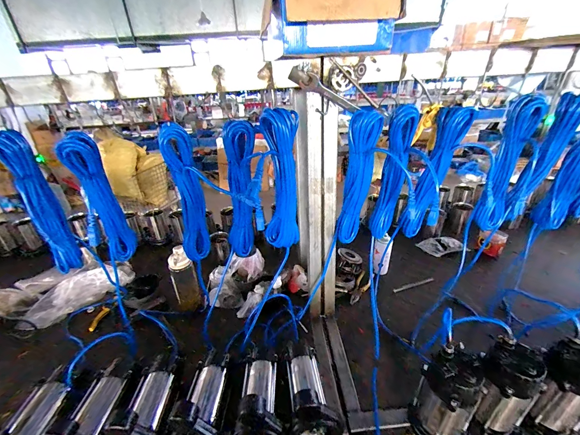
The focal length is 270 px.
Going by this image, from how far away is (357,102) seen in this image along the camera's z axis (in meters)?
0.61

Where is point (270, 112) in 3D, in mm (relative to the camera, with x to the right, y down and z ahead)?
(-40, -213, 544)

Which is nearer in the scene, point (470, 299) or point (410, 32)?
point (410, 32)

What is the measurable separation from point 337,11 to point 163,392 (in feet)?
3.04

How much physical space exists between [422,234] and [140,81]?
1224 millimetres

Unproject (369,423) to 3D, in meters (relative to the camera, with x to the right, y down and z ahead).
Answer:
(0.190, 0.492, 0.640)

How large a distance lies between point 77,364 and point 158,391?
0.745ft

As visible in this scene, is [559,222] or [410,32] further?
[559,222]

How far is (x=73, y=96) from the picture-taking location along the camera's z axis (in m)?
0.60

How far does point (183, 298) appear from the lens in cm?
96.1

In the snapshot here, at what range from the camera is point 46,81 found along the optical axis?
572mm

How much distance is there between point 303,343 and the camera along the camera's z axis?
0.76 meters

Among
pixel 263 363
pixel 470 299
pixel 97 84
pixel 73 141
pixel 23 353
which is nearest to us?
pixel 73 141

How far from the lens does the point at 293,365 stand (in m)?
0.71

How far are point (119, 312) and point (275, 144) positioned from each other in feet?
2.87

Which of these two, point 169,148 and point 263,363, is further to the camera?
point 263,363

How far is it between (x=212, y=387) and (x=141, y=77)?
0.74m

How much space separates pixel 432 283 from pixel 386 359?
41.1 cm

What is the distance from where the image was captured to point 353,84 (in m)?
0.59

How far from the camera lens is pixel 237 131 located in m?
0.56

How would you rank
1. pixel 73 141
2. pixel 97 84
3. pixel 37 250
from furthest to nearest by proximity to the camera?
pixel 37 250 > pixel 97 84 > pixel 73 141

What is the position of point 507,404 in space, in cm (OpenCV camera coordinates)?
(45.7, 39.3, 56.4)

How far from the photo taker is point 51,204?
65.4 centimetres
